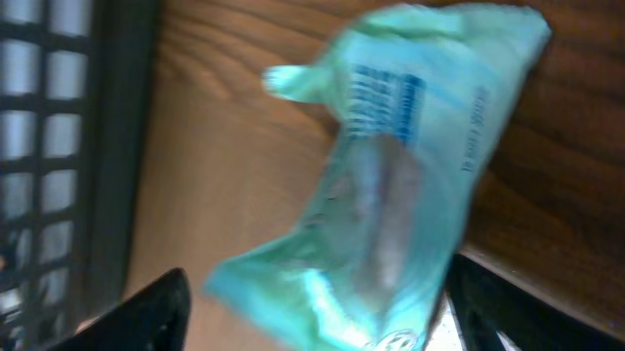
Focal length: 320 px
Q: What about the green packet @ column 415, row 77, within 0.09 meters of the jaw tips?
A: Yes
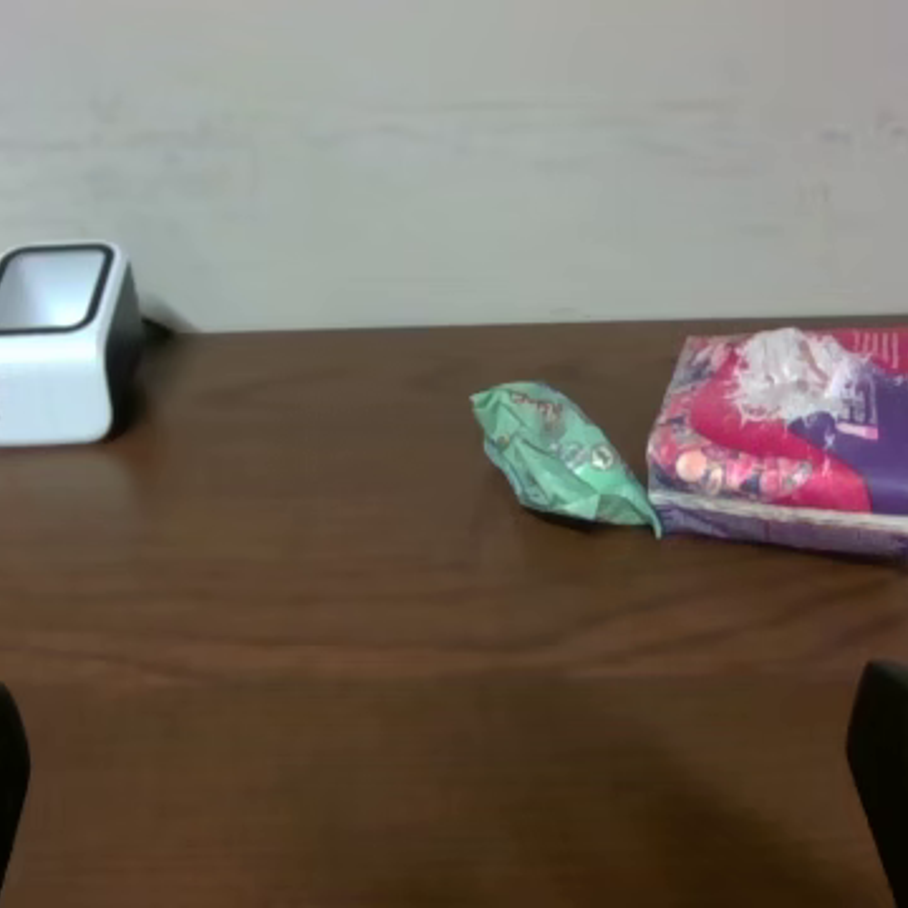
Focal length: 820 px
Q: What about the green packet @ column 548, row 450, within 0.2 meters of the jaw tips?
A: No
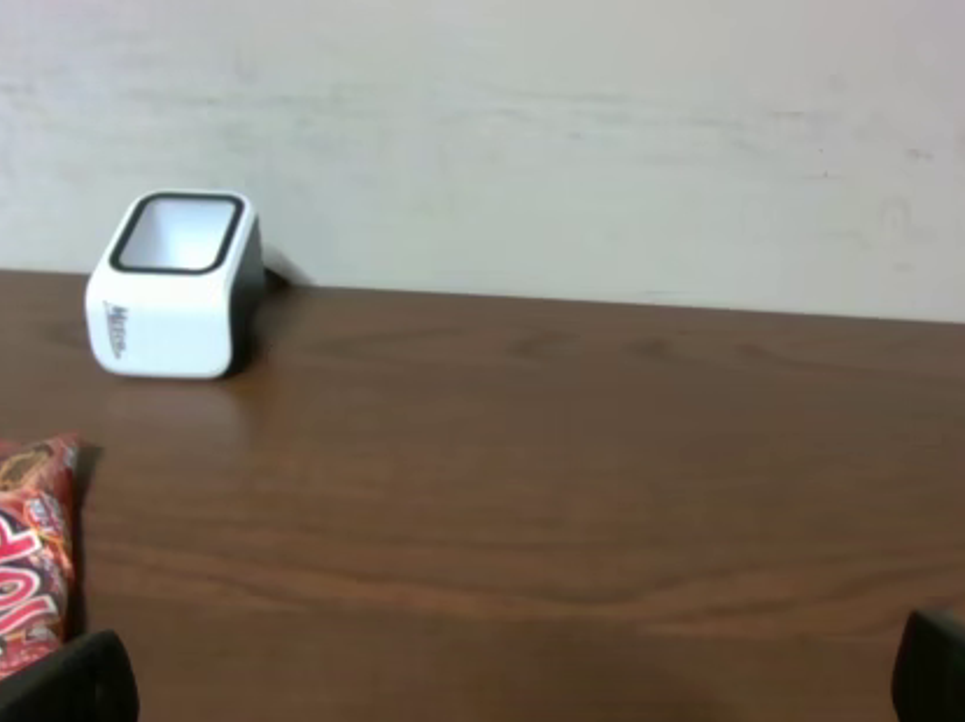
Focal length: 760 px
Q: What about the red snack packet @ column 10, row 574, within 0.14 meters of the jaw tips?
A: No
